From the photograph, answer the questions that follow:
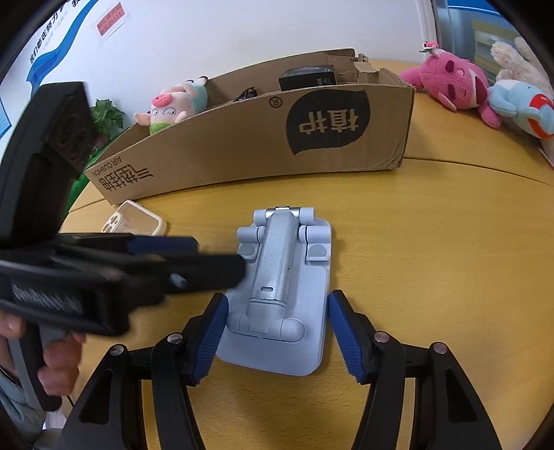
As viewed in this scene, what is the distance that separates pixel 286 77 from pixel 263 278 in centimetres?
35.3

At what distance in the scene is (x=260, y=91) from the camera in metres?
0.408

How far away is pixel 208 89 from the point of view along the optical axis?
414mm

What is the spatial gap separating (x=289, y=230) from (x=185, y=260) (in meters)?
0.070

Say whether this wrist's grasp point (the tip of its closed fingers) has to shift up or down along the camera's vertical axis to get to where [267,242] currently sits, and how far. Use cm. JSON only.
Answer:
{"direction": "up", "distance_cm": 3.5}

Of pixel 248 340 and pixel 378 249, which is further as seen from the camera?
pixel 378 249

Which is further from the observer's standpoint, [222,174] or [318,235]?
[222,174]

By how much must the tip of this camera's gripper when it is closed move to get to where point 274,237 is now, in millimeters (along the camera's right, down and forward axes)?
(-3, -38, 2)

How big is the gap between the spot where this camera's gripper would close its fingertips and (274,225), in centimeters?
4.6

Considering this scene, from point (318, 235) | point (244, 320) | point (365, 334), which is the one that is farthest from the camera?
point (318, 235)

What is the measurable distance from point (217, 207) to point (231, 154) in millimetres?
55

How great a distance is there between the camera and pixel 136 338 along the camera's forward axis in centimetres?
14.3

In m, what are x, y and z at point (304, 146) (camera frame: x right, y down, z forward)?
(0.023, -0.079, 0.168)

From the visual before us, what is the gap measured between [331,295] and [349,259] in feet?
0.129

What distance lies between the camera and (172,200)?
0.791 feet

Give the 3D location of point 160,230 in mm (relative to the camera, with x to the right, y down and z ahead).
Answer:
(-123, -10, 202)

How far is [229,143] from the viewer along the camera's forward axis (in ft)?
0.574

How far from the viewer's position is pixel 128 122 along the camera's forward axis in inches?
38.65

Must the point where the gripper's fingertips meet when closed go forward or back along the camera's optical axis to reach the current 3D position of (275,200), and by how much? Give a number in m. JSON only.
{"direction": "forward", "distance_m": 0.062}

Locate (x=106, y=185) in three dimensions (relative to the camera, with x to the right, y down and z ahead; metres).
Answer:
(-0.269, -0.086, 0.251)

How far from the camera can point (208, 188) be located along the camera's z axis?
232 millimetres

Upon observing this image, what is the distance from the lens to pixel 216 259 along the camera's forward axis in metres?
0.097

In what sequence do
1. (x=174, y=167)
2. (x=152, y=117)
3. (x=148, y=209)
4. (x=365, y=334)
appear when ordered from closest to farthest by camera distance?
(x=365, y=334) < (x=174, y=167) < (x=148, y=209) < (x=152, y=117)

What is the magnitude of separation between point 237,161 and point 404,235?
160mm

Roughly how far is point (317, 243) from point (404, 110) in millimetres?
126

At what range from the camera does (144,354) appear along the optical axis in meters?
0.065
